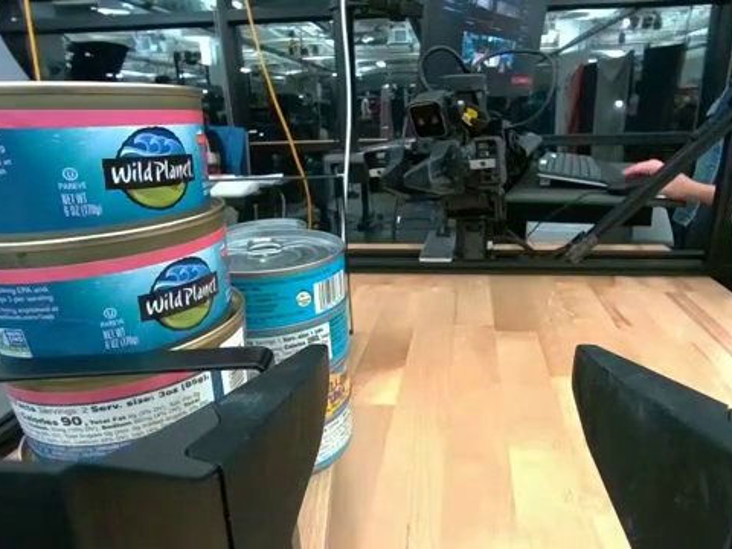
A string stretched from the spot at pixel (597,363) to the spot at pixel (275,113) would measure 265.6 centimetres.
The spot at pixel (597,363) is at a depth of 9.1 centimetres.
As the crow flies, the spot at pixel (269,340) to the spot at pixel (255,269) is 3.8 centimetres.
